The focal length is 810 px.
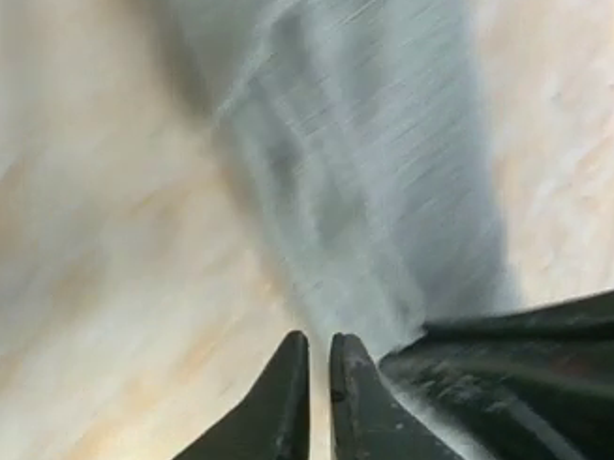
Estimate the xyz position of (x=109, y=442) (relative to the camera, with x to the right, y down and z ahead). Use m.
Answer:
(-0.042, 0.045, 0.172)

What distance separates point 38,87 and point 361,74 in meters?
0.088

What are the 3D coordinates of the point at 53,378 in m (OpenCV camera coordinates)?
(-0.049, 0.029, 0.156)

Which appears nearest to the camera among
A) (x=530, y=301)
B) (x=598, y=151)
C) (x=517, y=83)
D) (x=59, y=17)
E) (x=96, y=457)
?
(x=59, y=17)

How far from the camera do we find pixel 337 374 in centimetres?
12.1

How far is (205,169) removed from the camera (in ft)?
0.582

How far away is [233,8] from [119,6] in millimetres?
27

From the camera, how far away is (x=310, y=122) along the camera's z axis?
0.193 m

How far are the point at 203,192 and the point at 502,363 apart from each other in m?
0.092

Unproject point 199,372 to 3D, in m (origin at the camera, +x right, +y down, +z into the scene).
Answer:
(-0.025, 0.034, 0.191)

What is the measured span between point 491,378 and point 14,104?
0.137 meters

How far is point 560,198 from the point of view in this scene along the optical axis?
37.2cm

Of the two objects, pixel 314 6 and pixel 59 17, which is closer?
pixel 59 17

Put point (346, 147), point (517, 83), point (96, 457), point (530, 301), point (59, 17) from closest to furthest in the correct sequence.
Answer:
point (59, 17) → point (96, 457) → point (346, 147) → point (517, 83) → point (530, 301)

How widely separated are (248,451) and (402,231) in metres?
0.144

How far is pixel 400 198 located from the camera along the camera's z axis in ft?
0.739

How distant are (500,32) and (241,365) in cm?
15.4

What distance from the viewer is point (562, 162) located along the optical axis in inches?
14.36

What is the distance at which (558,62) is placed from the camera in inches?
13.14

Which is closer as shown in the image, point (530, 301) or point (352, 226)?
point (352, 226)

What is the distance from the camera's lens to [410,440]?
0.094 meters

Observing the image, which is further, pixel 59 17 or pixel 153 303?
pixel 153 303

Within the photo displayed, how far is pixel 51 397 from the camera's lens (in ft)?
0.513
